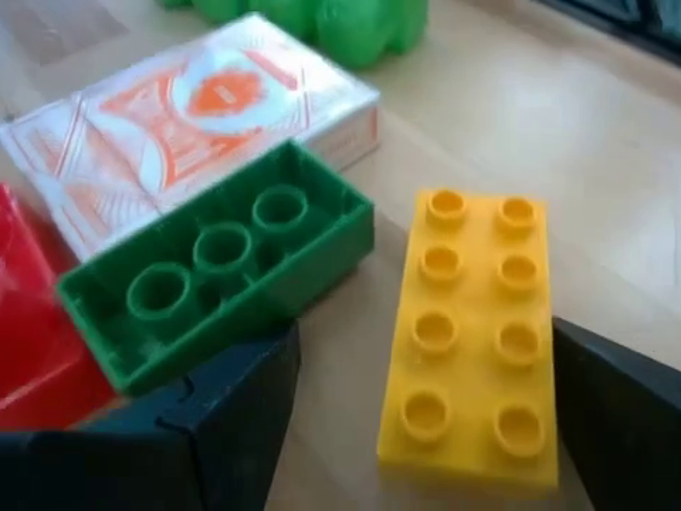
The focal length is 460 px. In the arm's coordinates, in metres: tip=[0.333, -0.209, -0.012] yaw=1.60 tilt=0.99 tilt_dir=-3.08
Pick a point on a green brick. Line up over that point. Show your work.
Green brick: at (217, 263)
Where the gripper would land: (425, 340)
Offset right in the image ≈ -0.047 m
Offset up in the image ≈ 0.011 m
Image right, in the arm's axes = (cos(yaw), sin(yaw)) = (cos(1.60), sin(1.60)) = (-0.029, 1.000)
Image up, in the arm's axes = (-sin(yaw), cos(yaw)) = (-1.000, -0.029)
Move = offset right × image right + offset up × image up = -0.047 × (-0.029, 1.000) + 0.011 × (-1.000, -0.029) = (-0.010, -0.047) m
Target = tip + move = (0.333, -0.209) + (-0.010, -0.047) = (0.323, -0.256) m
Distance to move = √((-0.010)² + (-0.047)²) = 0.048 m
Already lined up (within 0.02 m)? 0.048 ≥ 0.02, so no
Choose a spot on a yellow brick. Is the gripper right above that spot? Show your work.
Yellow brick: at (470, 330)
Where the gripper would land: (425, 340)
Offset right in the image ≈ 0.008 m
Offset up in the image ≈ -0.006 m (measured in the arm's xy plane; from this camera angle, the point appears above the landing spot)
Image right, in the arm's axes = (cos(yaw), sin(yaw)) = (cos(1.60), sin(1.60)) = (-0.029, 1.000)
Image up, in the arm's axes = (-sin(yaw), cos(yaw)) = (-1.000, -0.029)
Move = offset right × image right + offset up × image up = 0.008 × (-0.029, 1.000) + (-0.006) × (-1.000, -0.029) = (0.006, 0.008) m
Target = tip + move = (0.333, -0.209) + (0.006, 0.008) = (0.339, -0.201) m
Distance to move = √(0.006² + 0.008²) = 0.010 m
Lined up (within 0.02 m)? 0.010 < 0.02, so yes
